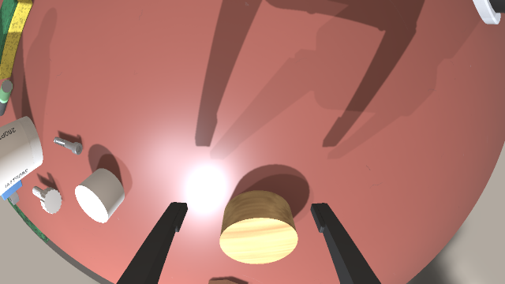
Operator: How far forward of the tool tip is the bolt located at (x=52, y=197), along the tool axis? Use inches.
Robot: about 0.6 inches
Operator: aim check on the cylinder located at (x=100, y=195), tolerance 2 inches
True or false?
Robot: false
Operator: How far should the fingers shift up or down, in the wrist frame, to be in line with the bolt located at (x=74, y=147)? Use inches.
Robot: up: 0.9 inches
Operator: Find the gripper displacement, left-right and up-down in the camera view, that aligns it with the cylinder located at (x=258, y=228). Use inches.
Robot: right: 0.2 inches, down: 0.7 inches
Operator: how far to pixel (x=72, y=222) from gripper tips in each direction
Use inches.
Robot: left: 8.9 inches, down: 3.4 inches, forward: 1.1 inches
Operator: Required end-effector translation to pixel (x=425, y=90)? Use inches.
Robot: right: 5.1 inches, up: 2.5 inches, forward: 1.1 inches
